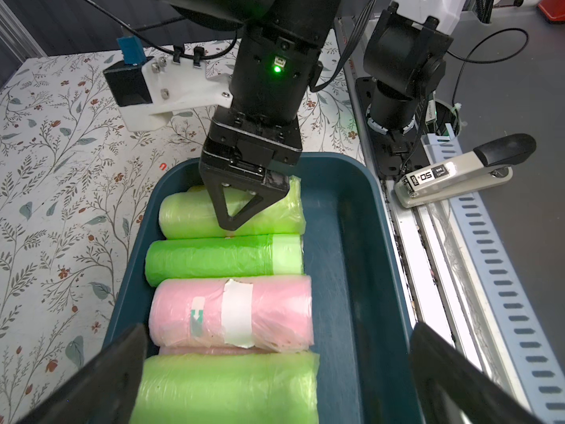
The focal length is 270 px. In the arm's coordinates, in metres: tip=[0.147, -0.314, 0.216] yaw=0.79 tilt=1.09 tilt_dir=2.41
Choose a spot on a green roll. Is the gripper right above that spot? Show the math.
Green roll: at (247, 256)
Going straight down, the gripper lands at: (293, 361)
Gap right in the picture ≈ -0.037 m
Gap up in the picture ≈ 0.076 m
Picture right, in the arm's axes = (cos(yaw), sin(yaw)) = (cos(0.79), sin(0.79)) = (0.704, 0.710)
Picture up, in the arm's axes = (-sin(yaw), cos(yaw)) = (-0.710, 0.704)
Move = gap right × picture right + gap up × picture up = -0.037 × (0.704, 0.710) + 0.076 × (-0.710, 0.704) = (-0.080, 0.027) m
Goal = tip + move = (0.147, -0.314) + (-0.080, 0.027) = (0.067, -0.287) m
Distance to move = √((-0.080)² + 0.027²) = 0.084 m
Lined up (within 0.02 m)? 0.084 ≥ 0.02, so no
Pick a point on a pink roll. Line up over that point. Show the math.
Pink roll: at (245, 312)
Going straight down, the gripper lands at: (293, 361)
Gap right in the picture ≈ -0.035 m
Gap up in the picture ≈ 0.030 m
Picture right, in the arm's axes = (cos(yaw), sin(yaw)) = (cos(0.79), sin(0.79)) = (0.704, 0.710)
Picture up, in the arm's axes = (-sin(yaw), cos(yaw)) = (-0.710, 0.704)
Move = gap right × picture right + gap up × picture up = -0.035 × (0.704, 0.710) + 0.030 × (-0.710, 0.704) = (-0.046, -0.004) m
Goal = tip + move = (0.147, -0.314) + (-0.046, -0.004) = (0.101, -0.318) m
Distance to move = √((-0.046)² + (-0.004)²) = 0.046 m
Lined up already (within 0.02 m)? 0.046 ≥ 0.02, so no
